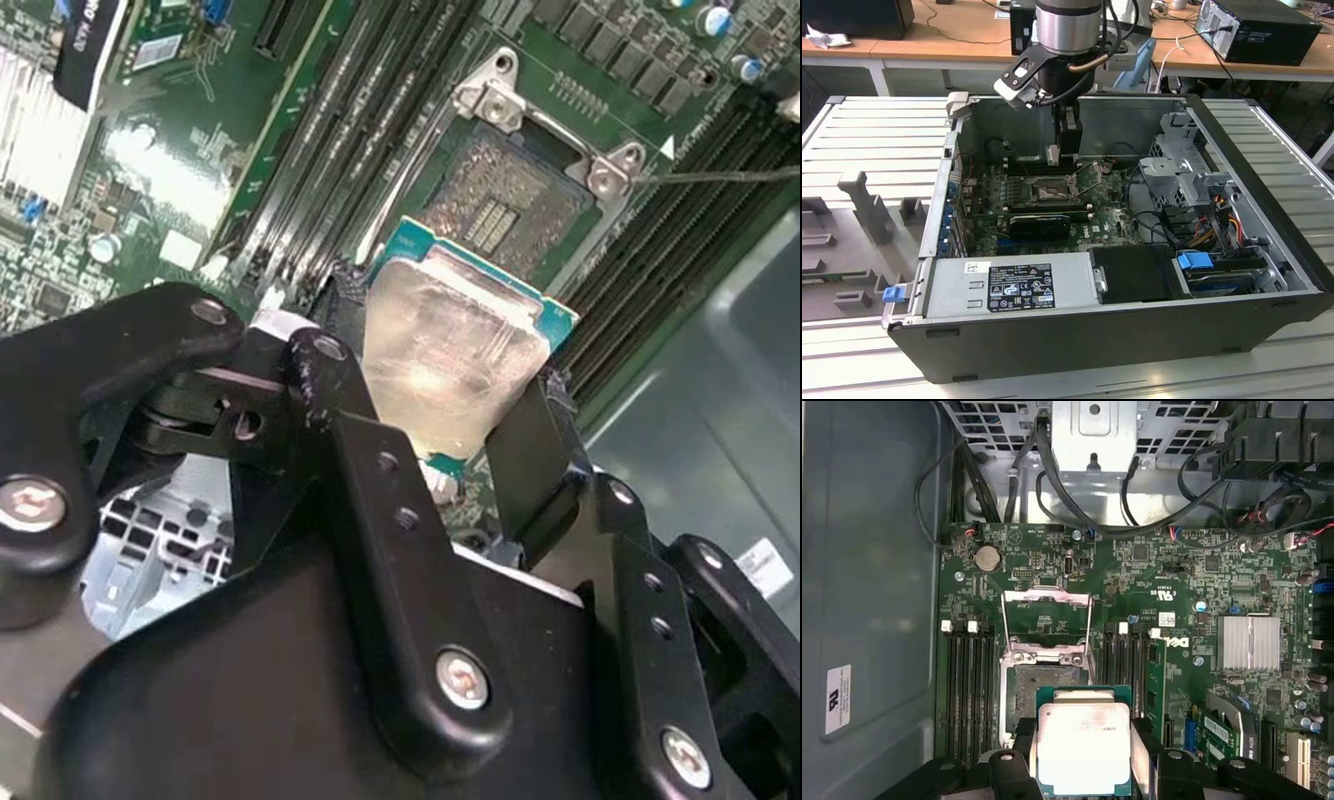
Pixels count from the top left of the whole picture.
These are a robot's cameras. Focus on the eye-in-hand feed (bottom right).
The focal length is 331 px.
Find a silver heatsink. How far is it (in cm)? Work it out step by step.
Position in the image: (1251, 641)
Edge pixels: (1218, 642), (1280, 642)
Size in pixels = 1280 - 1218 = 62 px
Actual size ≈ 4.7 cm
Distance = focal length * actual size / size in pixels = 331 * 4.7 / 62 = 25.1 cm
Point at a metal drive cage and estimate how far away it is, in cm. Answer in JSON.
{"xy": [1093, 435], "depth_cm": 18.6}
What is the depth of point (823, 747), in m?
0.149
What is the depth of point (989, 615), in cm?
26.7
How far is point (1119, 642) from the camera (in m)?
0.260
